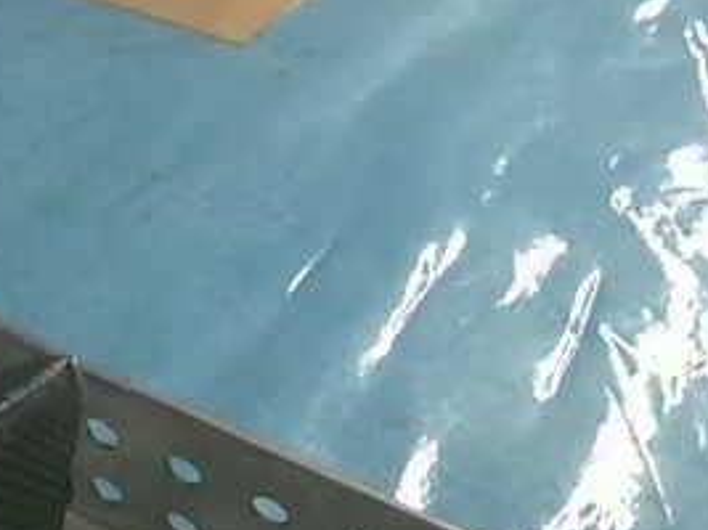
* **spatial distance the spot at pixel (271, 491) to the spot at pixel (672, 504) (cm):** 8.0
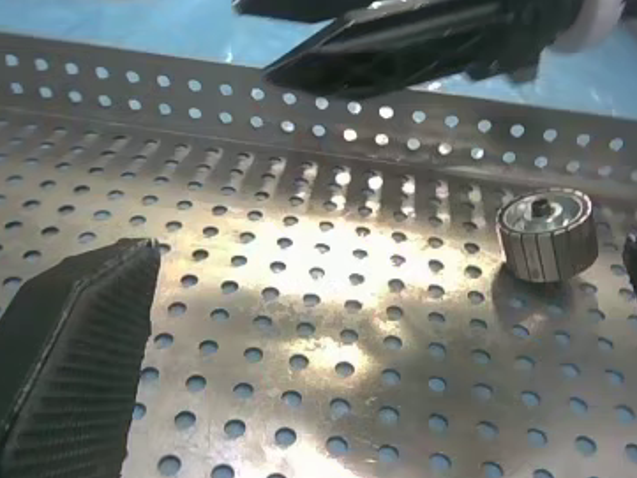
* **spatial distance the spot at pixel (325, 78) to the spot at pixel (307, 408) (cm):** 10.4
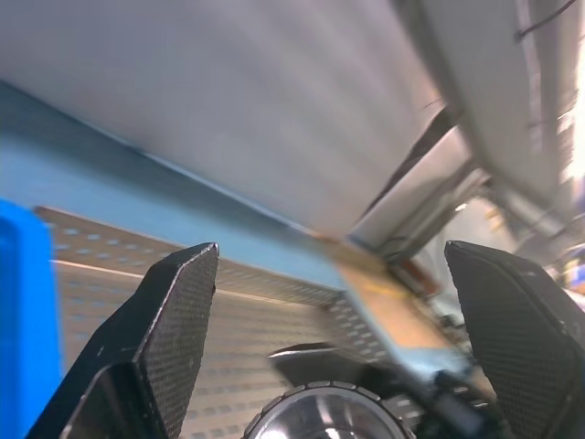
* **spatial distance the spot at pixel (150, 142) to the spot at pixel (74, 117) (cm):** 9.6
